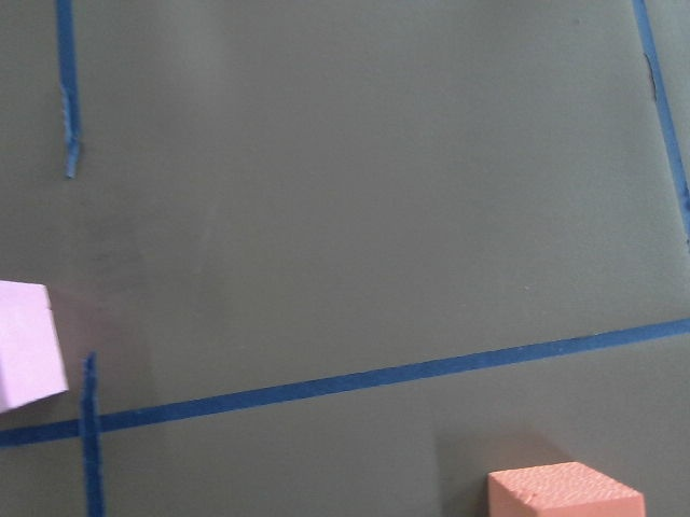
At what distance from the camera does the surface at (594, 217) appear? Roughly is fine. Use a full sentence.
The scene depth at the surface at (594, 217) is 35 cm.

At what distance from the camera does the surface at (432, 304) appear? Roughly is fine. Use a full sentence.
The scene depth at the surface at (432, 304) is 32 cm.

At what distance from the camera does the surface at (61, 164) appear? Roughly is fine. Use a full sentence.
The scene depth at the surface at (61, 164) is 30 cm.

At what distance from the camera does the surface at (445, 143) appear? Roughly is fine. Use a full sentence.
The scene depth at the surface at (445, 143) is 34 cm.

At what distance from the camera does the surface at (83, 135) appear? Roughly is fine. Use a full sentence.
The scene depth at the surface at (83, 135) is 31 cm.

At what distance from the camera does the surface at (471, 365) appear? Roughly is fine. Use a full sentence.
The scene depth at the surface at (471, 365) is 32 cm.

